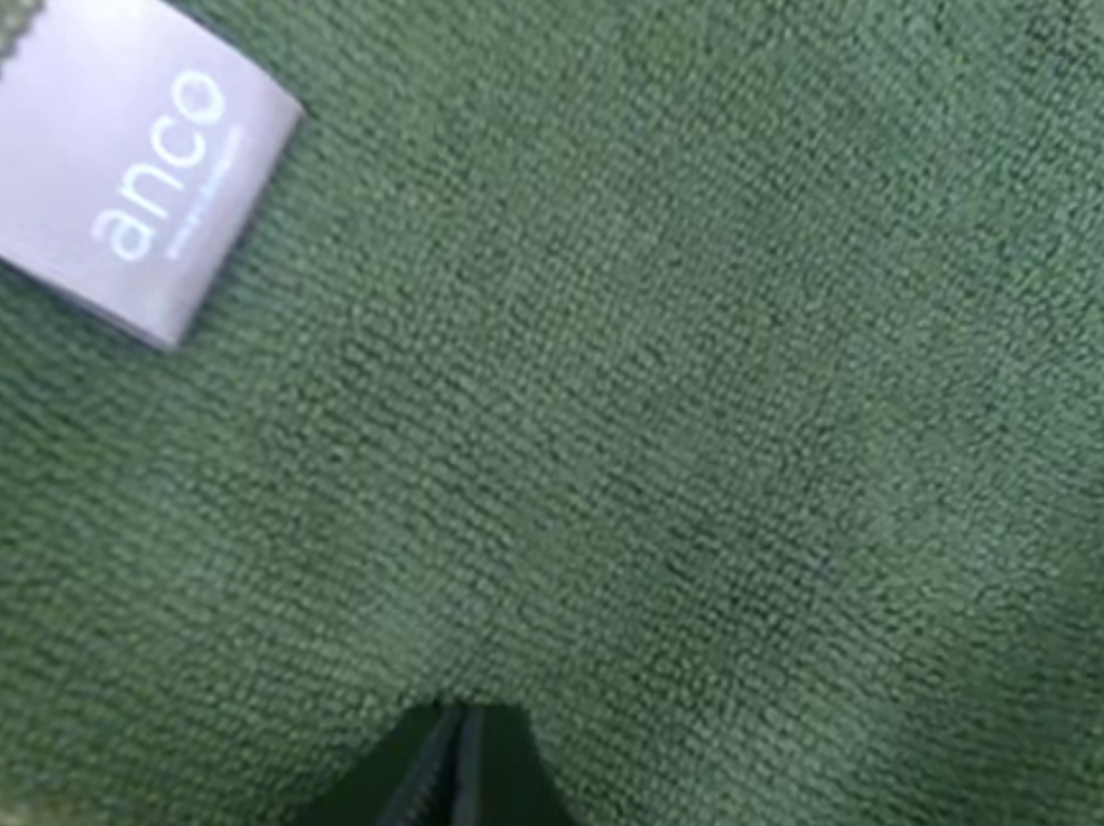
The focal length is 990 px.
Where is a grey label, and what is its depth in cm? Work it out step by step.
Location: (113, 149)
Opposite edges: (42, 281), (192, 19)
Apparent size = sqrt((192 - 42)^2 + (281 - 19)^2) = 302 px
Real size ≈ 3.2 cm
Depth = focal length * real size / apparent size = 990 * 3.2 / 302 = 10.5 cm
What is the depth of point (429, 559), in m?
0.12
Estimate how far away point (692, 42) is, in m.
0.13
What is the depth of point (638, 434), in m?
0.13
